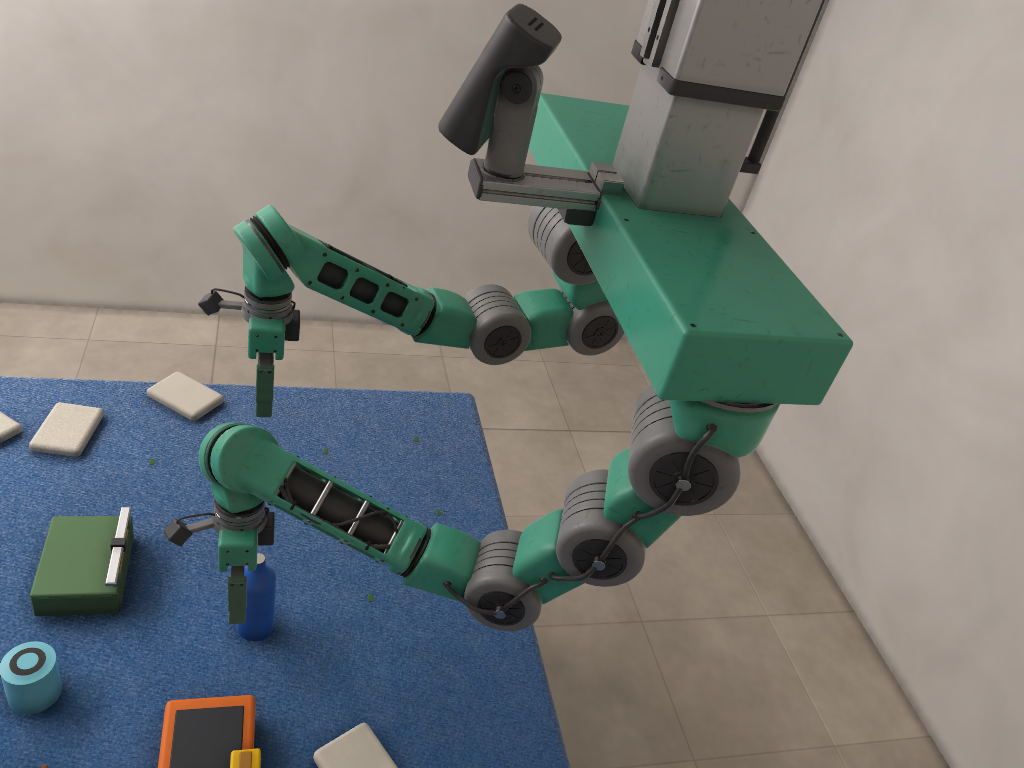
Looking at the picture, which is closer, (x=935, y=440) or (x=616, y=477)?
(x=616, y=477)

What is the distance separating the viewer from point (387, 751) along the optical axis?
1.228m

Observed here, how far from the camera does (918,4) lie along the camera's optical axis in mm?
2482

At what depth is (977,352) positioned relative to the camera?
2229 millimetres

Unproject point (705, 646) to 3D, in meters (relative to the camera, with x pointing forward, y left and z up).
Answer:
(2.415, -0.561, -0.761)

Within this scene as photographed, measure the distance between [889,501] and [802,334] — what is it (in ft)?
6.526

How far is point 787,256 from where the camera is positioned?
10.049 ft

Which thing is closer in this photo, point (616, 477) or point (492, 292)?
point (616, 477)

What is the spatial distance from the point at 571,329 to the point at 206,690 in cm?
78.0

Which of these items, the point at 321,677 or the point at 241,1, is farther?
the point at 241,1

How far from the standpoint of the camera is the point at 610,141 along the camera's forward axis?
1081mm

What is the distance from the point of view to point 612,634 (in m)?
2.380

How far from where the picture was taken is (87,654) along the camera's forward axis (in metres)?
1.250

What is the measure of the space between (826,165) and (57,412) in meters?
2.466

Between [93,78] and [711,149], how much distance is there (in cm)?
235.4

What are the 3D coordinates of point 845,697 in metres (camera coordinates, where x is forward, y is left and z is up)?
(2.376, -0.952, -0.895)

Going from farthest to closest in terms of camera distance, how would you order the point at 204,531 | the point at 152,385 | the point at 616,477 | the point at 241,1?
1. the point at 241,1
2. the point at 152,385
3. the point at 204,531
4. the point at 616,477

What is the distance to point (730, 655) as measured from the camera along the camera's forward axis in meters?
2.409

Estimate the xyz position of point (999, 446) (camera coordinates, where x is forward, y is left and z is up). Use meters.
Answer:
(2.151, -1.259, -0.161)

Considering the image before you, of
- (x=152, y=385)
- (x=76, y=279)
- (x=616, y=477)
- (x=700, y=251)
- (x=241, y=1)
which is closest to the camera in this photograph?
(x=700, y=251)

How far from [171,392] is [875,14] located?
2408 mm

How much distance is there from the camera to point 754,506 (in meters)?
2.950

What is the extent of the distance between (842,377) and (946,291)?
0.490m
